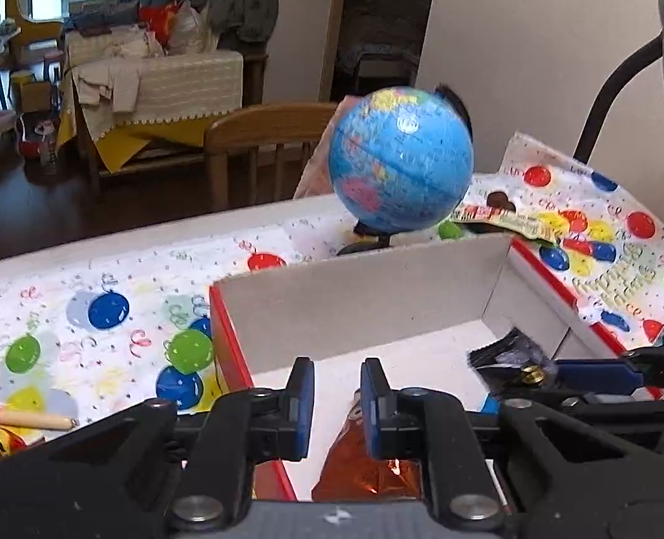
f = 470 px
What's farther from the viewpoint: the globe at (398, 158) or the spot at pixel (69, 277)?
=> the spot at pixel (69, 277)
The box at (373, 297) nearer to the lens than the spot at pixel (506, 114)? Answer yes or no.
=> yes
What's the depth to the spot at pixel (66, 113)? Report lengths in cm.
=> 168.4 cm
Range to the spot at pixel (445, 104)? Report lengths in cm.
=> 40.3 cm
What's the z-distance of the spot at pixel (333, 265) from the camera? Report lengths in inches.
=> 14.0 in
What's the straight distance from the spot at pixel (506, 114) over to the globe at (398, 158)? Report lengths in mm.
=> 719 mm
